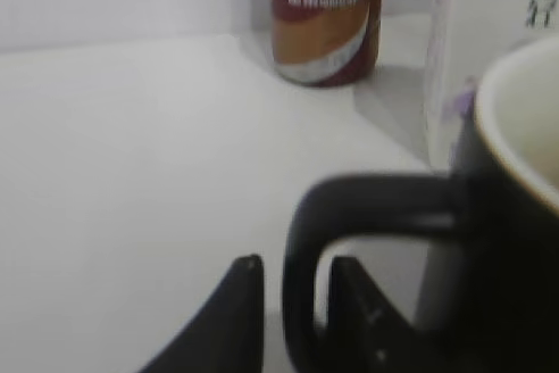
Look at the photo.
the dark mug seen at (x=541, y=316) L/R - right
